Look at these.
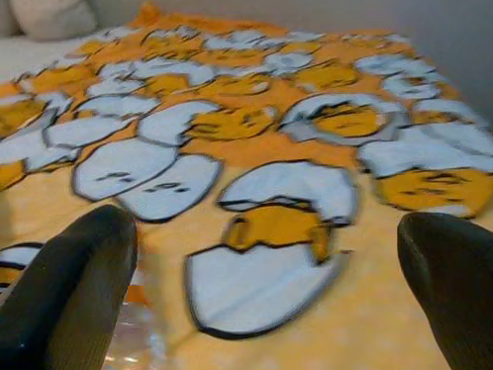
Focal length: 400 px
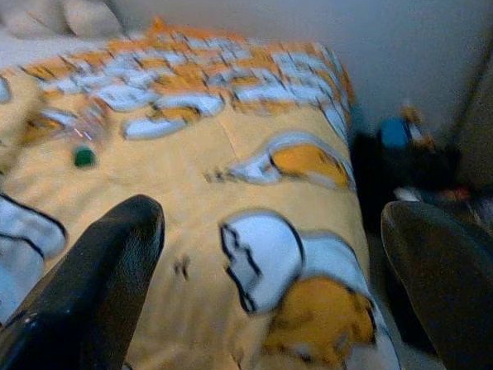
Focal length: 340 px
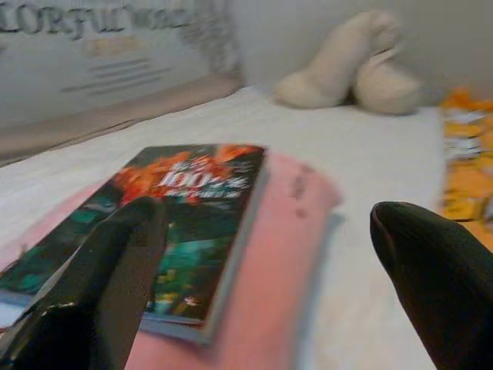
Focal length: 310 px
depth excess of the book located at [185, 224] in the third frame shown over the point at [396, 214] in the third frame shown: 140 millimeters
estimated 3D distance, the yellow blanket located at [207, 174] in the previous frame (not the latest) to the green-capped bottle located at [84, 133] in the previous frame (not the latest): 221 millimeters
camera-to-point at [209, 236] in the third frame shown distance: 216 millimeters
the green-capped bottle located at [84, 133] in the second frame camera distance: 534 millimeters
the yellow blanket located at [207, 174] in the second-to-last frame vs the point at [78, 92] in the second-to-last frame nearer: the yellow blanket located at [207, 174] in the second-to-last frame
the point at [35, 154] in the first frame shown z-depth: 512 millimeters
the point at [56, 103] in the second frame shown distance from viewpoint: 704 millimeters
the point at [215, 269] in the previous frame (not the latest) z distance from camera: 385 millimeters
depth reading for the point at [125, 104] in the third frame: 901 millimeters
